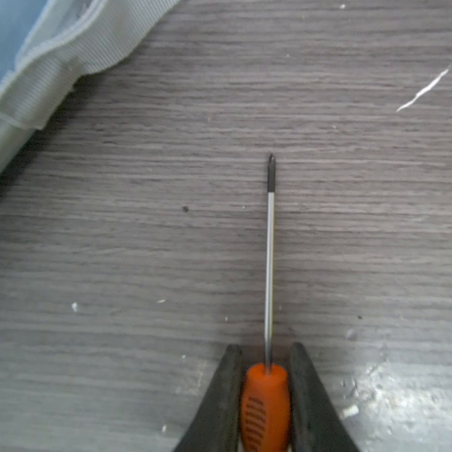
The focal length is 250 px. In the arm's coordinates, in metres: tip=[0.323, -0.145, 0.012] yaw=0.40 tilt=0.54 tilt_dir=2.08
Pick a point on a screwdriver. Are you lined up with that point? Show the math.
Screwdriver: pixel (265, 396)
Spot straight below the gripper: (258, 363)
Gap right in the picture ~ 0.004 m
Gap up in the picture ~ 0.002 m
Picture right, in the arm's axes = (cos(yaw), sin(yaw)) = (cos(0.40), sin(0.40)) = (0.921, 0.389)
Picture up, in the arm's axes = (-sin(yaw), cos(yaw)) = (-0.389, 0.921)
Move = gap right * picture right + gap up * picture up = 0.004 * (0.921, 0.389) + 0.002 * (-0.389, 0.921) = (0.003, 0.003) m
Goal = tip + move = (0.323, -0.145) + (0.003, 0.003) = (0.326, -0.142) m
Distance to move = sqrt(0.003**2 + 0.003**2) = 0.004 m
Lined up (within 0.02 m)? 0.004 < 0.02, so yes
